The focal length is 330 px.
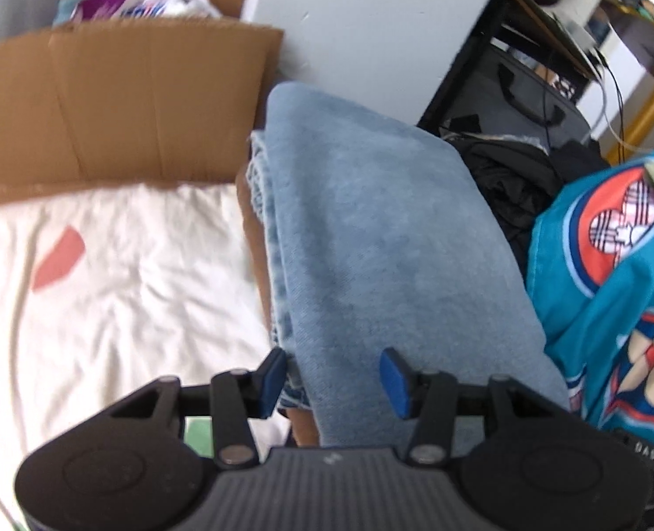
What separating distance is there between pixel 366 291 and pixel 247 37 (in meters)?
0.227

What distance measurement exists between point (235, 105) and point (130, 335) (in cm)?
23.1

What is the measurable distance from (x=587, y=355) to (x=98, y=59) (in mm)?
574

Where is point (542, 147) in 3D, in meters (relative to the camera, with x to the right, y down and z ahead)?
(0.379, -0.215, 0.457)

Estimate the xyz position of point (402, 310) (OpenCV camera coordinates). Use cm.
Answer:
(3.8, 2.3, 16.1)

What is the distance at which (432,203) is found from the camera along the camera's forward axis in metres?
0.221

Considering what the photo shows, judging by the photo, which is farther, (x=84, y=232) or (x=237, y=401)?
(x=84, y=232)

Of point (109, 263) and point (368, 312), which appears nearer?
point (368, 312)

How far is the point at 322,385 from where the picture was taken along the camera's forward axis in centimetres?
12.8

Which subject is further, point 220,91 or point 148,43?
point 220,91

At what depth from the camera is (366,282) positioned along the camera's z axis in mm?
163

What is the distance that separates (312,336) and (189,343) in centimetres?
15.7

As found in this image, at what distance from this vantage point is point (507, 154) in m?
0.334

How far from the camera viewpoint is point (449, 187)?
0.798ft

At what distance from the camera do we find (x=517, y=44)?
1.632ft

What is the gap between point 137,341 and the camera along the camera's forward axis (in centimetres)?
23.3

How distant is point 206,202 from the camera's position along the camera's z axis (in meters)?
0.330

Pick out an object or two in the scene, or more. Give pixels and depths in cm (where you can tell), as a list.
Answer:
- teal patterned garment (608,258): 23.3 cm
- white panel (371,38): 27.3 cm
- white sheet (116,302): 24.6 cm
- cardboard sheet (116,104): 24.8 cm
- folded brown garment (255,245)
